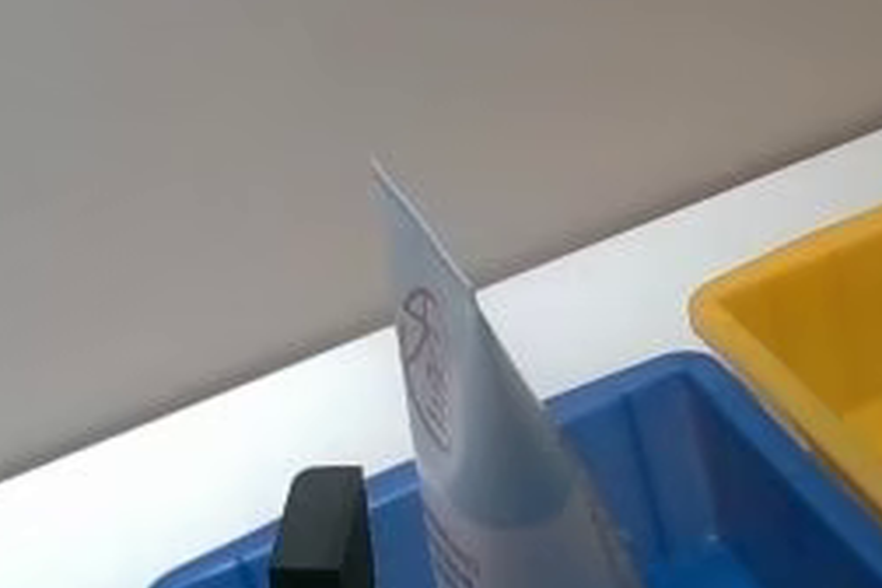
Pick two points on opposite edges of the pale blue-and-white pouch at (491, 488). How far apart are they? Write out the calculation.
Actual span ≈ 3.6 cm
Opposite edges: (425, 518), (572, 454)
Span in pixels = √((572 − 425)² + (518 − 454)²) = 160 px
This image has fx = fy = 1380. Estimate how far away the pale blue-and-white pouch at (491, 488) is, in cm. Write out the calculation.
Distance = focal length × actual span ÷ span in pixels = 1380 × 3.6 ÷ 160 = 31.1 cm
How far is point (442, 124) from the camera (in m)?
0.553
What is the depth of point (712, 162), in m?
0.635
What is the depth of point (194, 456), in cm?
52.2
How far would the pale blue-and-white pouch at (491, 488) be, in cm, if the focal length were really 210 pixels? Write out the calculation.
Distance = focal length × actual span ÷ span in pixels = 210 × 3.6 ÷ 160 = 4.7 cm
